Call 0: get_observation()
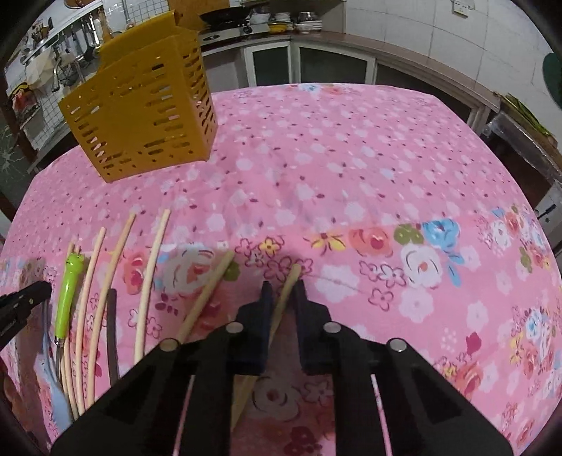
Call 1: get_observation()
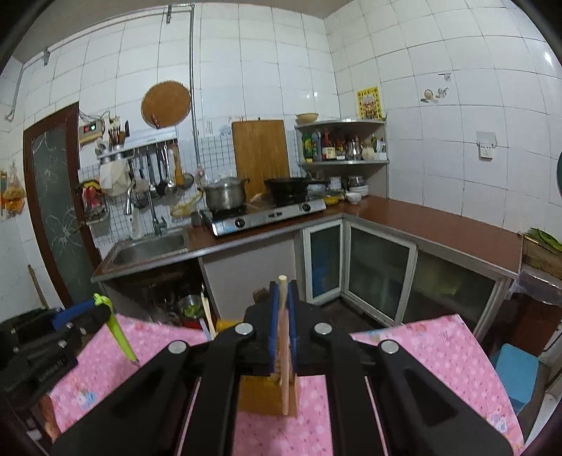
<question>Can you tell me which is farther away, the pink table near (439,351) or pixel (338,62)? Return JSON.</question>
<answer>{"result": "pixel (338,62)"}</answer>
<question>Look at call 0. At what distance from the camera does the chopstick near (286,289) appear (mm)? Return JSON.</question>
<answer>{"result_mm": 127}</answer>
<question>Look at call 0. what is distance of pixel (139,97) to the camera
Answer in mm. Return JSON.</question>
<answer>{"result_mm": 132}</answer>
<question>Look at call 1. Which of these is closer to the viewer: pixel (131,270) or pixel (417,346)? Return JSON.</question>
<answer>{"result": "pixel (417,346)"}</answer>
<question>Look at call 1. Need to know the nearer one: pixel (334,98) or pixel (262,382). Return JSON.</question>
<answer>{"result": "pixel (262,382)"}</answer>
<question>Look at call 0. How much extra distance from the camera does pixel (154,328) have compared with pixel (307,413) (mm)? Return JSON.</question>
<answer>{"result_mm": 28}</answer>
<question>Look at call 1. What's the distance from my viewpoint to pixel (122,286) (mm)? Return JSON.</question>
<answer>{"result_mm": 909}</answer>
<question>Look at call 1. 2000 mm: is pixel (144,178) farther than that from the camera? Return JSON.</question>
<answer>{"result": false}</answer>
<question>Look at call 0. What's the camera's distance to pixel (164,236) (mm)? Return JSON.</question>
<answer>{"result_mm": 152}</answer>
